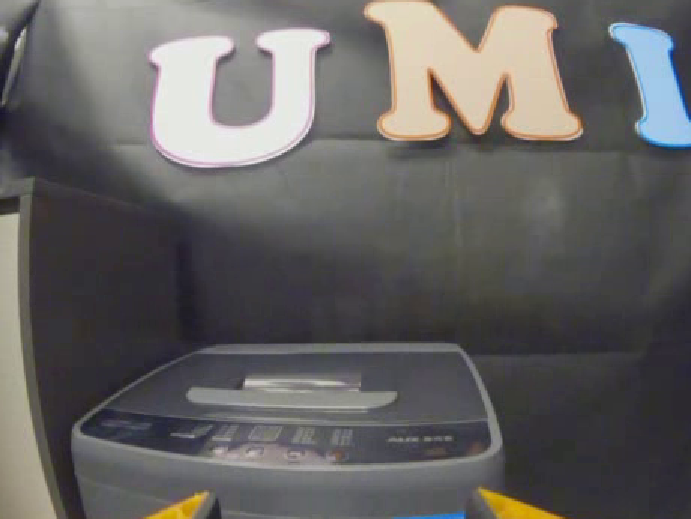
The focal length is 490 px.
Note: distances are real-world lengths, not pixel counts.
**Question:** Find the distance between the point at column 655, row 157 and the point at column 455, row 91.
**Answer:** About 37 cm.

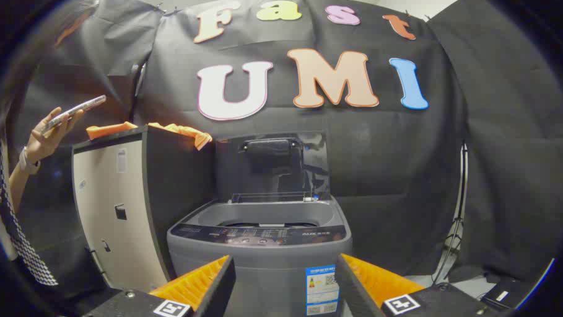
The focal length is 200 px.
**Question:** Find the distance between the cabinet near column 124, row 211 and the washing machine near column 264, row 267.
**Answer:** About 32 cm.

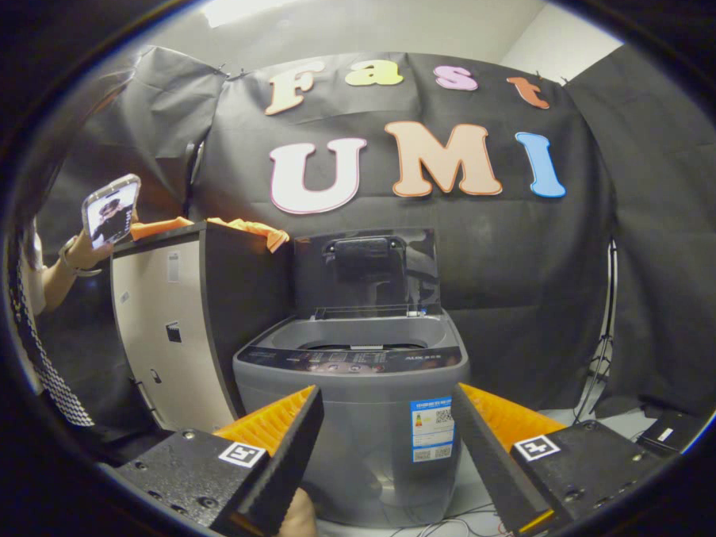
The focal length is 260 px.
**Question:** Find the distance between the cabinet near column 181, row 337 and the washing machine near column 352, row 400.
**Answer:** About 31 cm.

